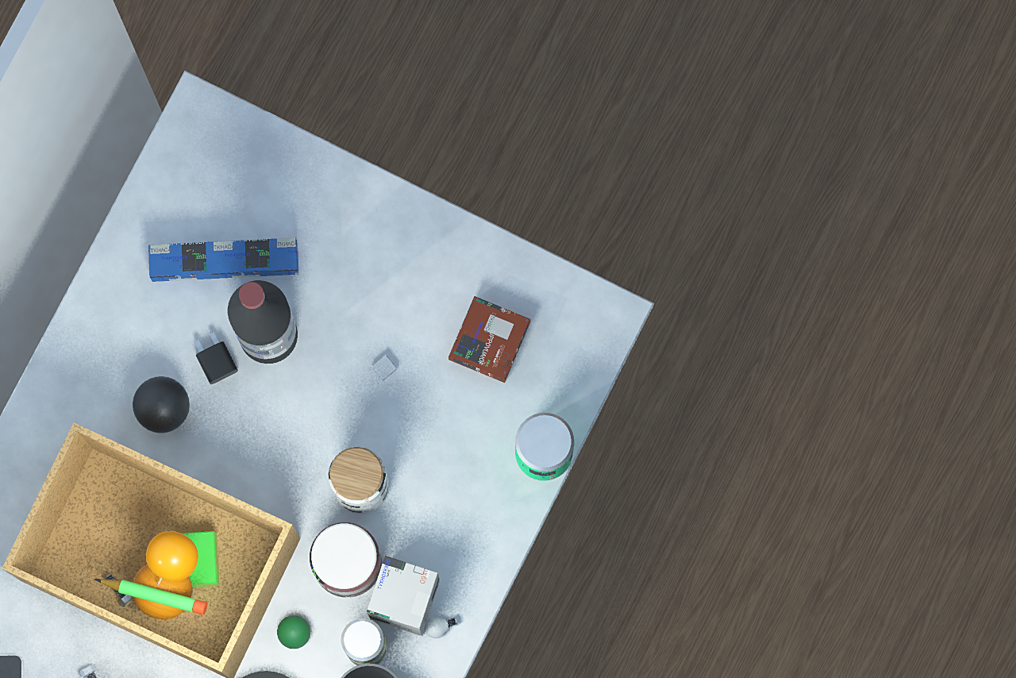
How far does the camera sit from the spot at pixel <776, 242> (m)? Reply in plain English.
The camera is separated from the spot at pixel <776, 242> by 5.07 m.

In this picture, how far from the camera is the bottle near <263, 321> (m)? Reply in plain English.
The bottle near <263, 321> appears at a camera distance of 4.21 m.

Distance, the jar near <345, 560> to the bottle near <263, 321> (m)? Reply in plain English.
distance from the jar near <345, 560> to the bottle near <263, 321> is roughly 0.32 m

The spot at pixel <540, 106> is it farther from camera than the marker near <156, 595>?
Yep.

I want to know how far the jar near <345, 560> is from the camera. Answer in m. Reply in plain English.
The camera is separated from the jar near <345, 560> by 4.29 m.

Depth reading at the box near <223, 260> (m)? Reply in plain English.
The camera sees the box near <223, 260> at a depth of 4.41 m.

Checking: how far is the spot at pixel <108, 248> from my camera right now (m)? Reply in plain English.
Seen from the camera, the spot at pixel <108, 248> lies at a depth of 4.45 m.

